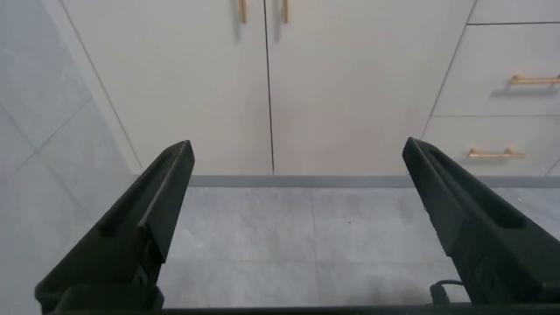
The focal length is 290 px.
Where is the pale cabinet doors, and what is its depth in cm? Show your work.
Pixel: (351, 79)
Edge pixels: (270, 87), (439, 87)
Size in pixels = 439 − 270 = 169 px
Physical size ≈ 40.4 cm
Distance from the camera = focal length × physical size / size in pixels = 290 × 40.4 / 169 = 69.3 cm
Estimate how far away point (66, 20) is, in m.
0.588
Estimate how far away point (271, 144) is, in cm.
82.3
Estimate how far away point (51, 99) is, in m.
0.591
